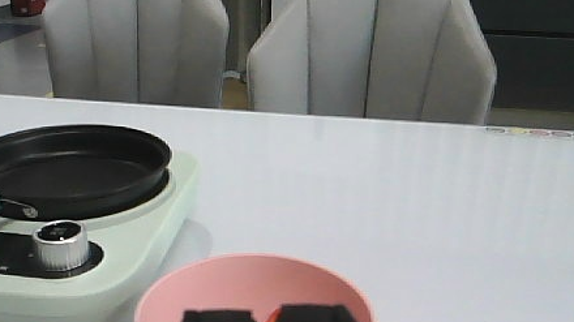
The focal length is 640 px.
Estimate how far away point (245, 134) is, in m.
0.82
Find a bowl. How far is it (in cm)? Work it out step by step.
Location: (258, 283)
Endpoints: (134, 321), (353, 286)
Apparent span = √((353 − 134)² + (321 − 286)²) = 222 px
Actual span ≈ 13.4 cm
Distance from the camera = focal length × actual span / apparent span = 640 × 13.4 / 222 = 38.6 cm
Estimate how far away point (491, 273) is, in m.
0.52
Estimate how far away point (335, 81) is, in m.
1.34
